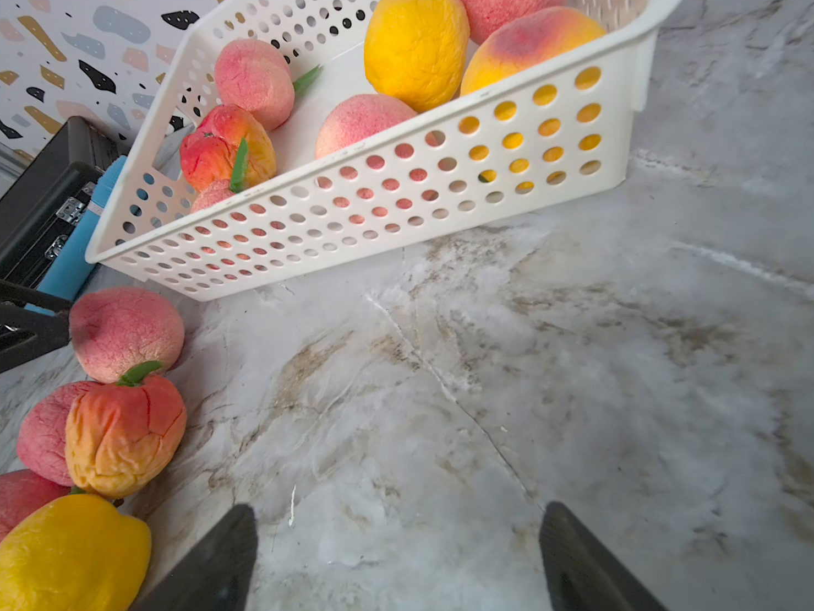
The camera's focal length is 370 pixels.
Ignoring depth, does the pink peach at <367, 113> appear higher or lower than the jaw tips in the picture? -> higher
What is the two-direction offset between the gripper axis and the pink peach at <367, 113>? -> left: 0.017 m and up: 0.088 m
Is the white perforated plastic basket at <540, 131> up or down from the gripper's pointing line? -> up
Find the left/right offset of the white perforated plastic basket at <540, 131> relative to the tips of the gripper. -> right: 0.057 m
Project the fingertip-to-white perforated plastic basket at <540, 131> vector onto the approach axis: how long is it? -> 0.107 m
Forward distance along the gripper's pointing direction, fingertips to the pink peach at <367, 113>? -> 0.149 m
